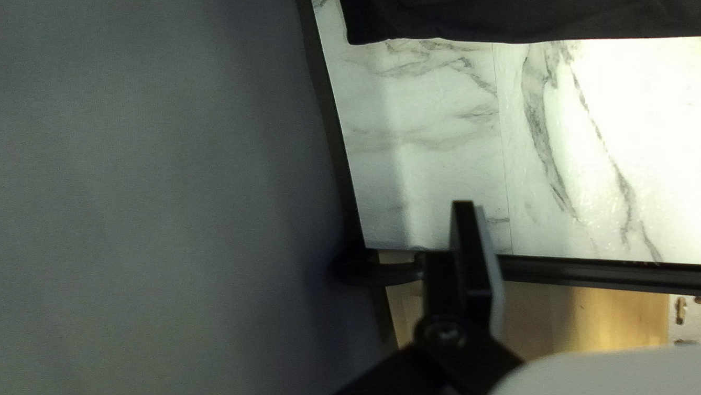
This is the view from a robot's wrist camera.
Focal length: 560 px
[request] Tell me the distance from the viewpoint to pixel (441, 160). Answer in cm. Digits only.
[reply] 51.7
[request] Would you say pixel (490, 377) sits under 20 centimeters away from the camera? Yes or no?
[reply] yes
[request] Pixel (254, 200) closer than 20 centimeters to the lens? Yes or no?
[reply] no
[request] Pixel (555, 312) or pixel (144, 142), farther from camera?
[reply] pixel (555, 312)
